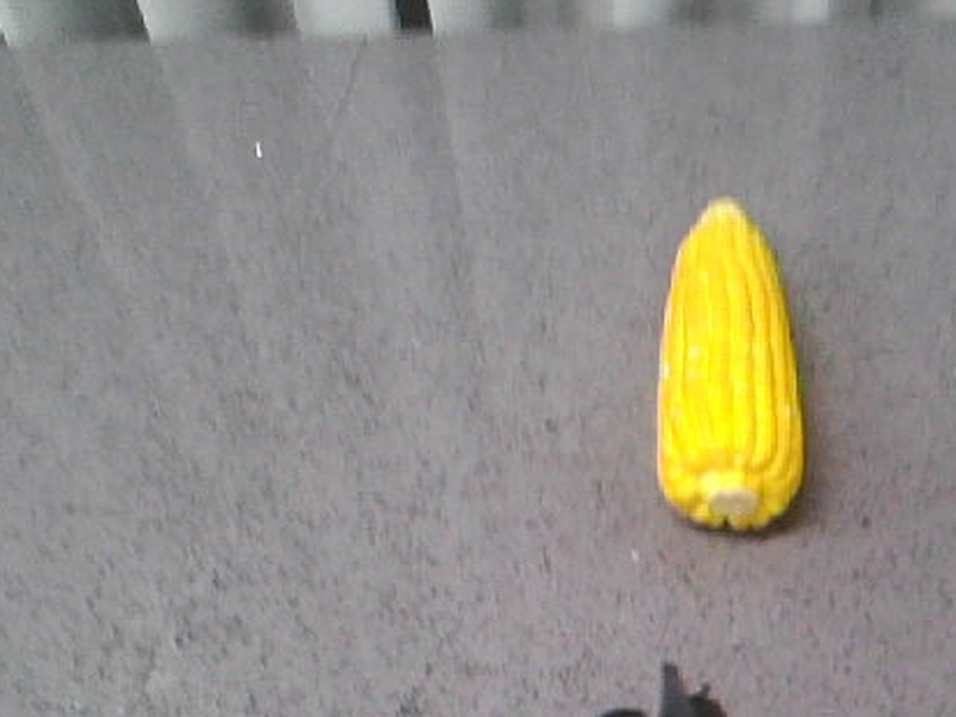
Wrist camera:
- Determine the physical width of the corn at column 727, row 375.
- That'd be about 48 mm.
